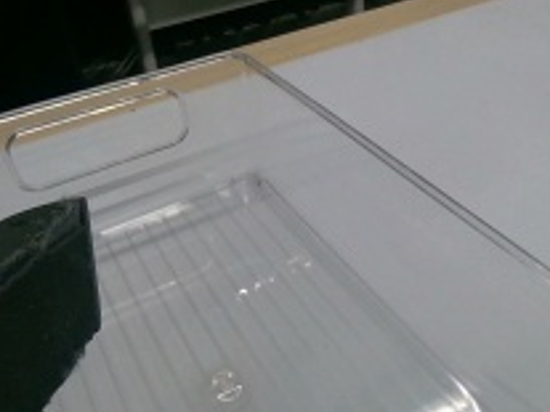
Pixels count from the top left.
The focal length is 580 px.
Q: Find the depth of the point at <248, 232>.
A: 12.2 in
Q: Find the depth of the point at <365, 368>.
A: 9.3 in
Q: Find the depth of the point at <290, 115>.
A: 15.6 in
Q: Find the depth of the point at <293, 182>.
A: 13.5 in
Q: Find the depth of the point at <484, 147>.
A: 13.8 in
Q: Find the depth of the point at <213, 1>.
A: 72.0 in
